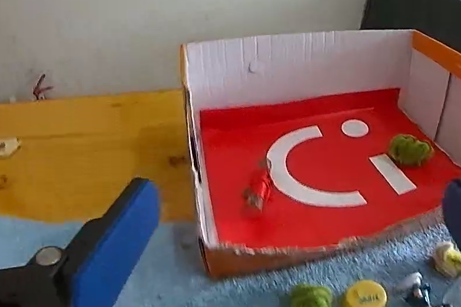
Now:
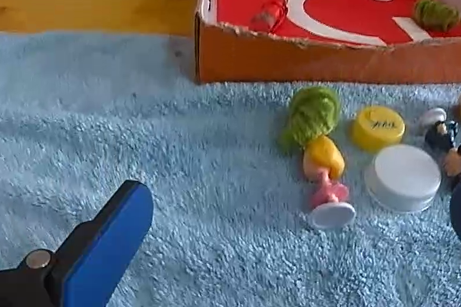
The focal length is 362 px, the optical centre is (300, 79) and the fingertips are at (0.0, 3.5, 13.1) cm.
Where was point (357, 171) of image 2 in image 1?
out of view
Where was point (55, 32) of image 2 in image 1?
[67, 224]
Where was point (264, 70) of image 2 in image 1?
[264, 267]
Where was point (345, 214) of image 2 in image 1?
out of view
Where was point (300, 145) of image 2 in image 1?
out of view
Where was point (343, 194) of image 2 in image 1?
out of view
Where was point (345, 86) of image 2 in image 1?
[334, 261]
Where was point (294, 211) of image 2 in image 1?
out of view
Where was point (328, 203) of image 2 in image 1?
out of view
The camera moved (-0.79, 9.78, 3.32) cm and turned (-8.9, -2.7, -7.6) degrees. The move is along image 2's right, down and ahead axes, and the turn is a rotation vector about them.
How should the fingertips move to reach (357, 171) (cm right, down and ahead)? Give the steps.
Match in image 1: out of view, so can't triangulate
Estimated depth ≈ 18.5 cm
Right of the camera ≈ 3.0 cm
Down from the camera ≈ 4.9 cm
Offset = (right, down, depth) - fingertips = (3.0, 4.9, 18.5) - (0.0, 3.5, 13.1) = (3.0, 1.4, 5.4) cm
Between the fingers? no
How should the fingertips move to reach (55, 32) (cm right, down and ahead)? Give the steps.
Match in image 1: (67, 224)
Lens distortion: too large to triangulate
Estimated depth ≈ 24.5 cm
Right of the camera ≈ -20.1 cm
Down from the camera ≈ -3.8 cm
Offset = (right, down, depth) - fingertips = (-20.1, -3.8, 24.5) - (0.0, 3.5, 13.1) = (-20.1, -7.3, 11.4) cm
Between the fingers? no
